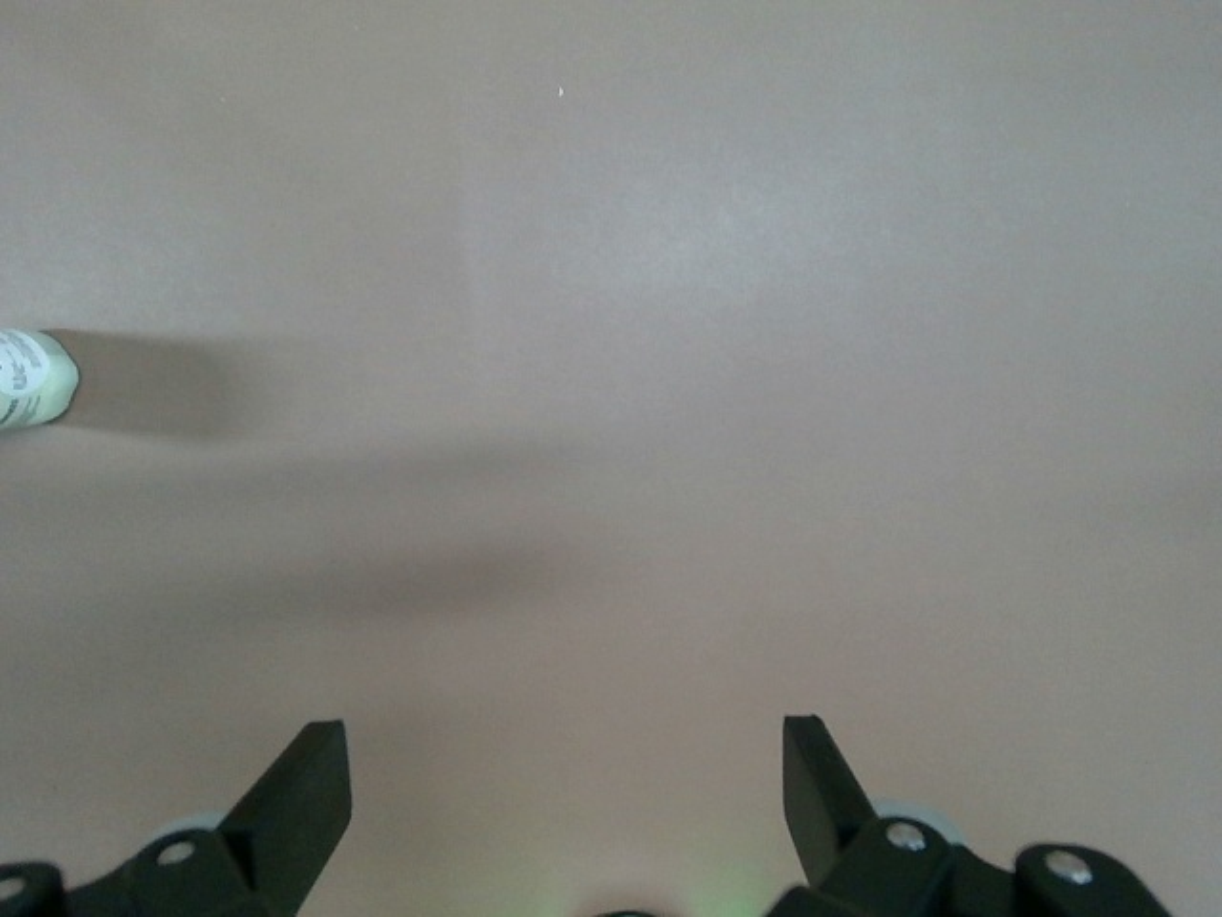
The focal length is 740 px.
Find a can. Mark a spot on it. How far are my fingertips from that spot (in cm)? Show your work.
Where the fingertips would meet: pixel (566, 730), depth ≈ 16.4 cm
Can: pixel (29, 379), depth ≈ 51.0 cm
Ahead = object depth - fingertip depth = 51.0 - 16.4 = 34.6 cm
Right of the fingertips ≈ -39.7 cm
Down from the fingertips ≈ -11.7 cm
Total distance = sqrt(ahead^2 + right^2 + down^2) = sqrt(34.6^2 + (-39.7)^2 + (-11.7)^2) = 53.9 cm
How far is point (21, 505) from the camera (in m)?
0.585
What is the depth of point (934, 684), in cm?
64.5
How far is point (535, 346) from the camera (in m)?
0.581
